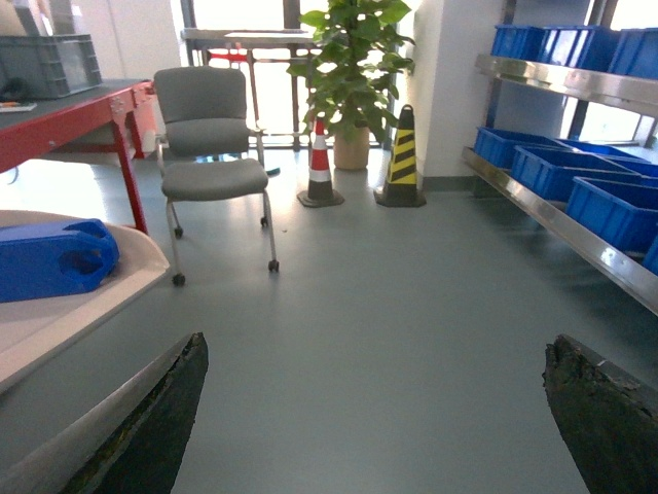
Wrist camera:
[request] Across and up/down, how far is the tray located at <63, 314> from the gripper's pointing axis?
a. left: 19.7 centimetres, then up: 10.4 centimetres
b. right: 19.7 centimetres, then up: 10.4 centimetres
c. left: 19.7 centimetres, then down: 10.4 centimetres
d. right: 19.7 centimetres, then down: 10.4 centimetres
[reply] c. left: 19.7 centimetres, then down: 10.4 centimetres
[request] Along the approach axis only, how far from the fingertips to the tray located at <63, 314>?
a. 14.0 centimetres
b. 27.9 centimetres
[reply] a. 14.0 centimetres
